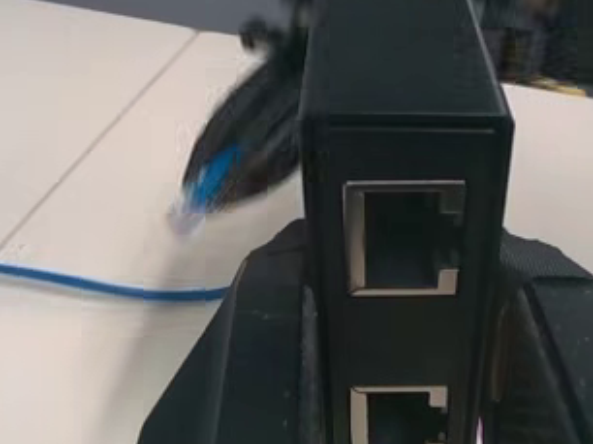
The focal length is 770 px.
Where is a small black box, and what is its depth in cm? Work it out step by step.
Position in the image: (404, 123)
Endpoints: (307, 220), (500, 220)
Apparent size = 500 − 307 = 193 px
Real size ≈ 2.0 cm
Distance from the camera = focal length × real size / apparent size = 770 × 2.0 / 193 = 8.0 cm
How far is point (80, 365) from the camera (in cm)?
35.5
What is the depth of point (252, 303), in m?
0.076
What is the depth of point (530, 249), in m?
0.085
